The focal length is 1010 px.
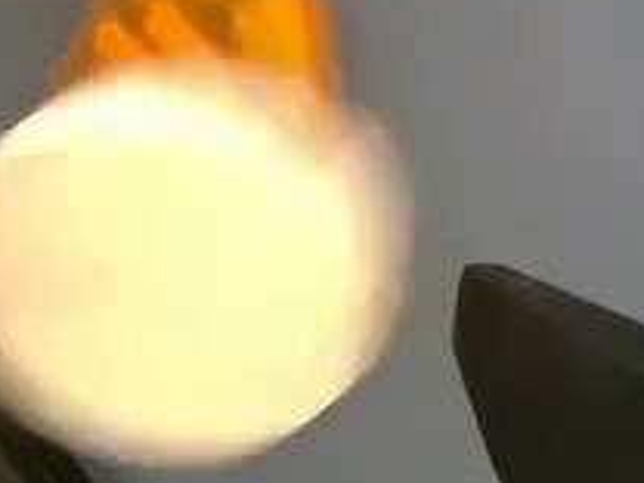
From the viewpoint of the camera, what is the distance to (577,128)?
0.184 meters

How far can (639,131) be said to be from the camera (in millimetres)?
185

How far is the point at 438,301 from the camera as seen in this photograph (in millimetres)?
202

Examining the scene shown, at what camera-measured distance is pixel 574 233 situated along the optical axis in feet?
0.640

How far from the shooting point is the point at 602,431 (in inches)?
3.60

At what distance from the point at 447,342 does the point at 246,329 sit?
0.318ft

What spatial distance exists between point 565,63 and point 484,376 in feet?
0.276

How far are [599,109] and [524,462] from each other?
3.73 inches

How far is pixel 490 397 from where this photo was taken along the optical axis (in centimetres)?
10.7

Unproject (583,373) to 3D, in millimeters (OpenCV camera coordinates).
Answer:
(21, 11, 93)

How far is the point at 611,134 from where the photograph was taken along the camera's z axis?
7.27 inches

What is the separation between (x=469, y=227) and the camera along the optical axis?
19.4cm

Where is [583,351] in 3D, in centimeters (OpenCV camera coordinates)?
(2.1, 0.9, 9.3)

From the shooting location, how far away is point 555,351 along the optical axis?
9.6 cm

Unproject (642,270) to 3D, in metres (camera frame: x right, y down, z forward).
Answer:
(0.055, 0.004, 0.200)
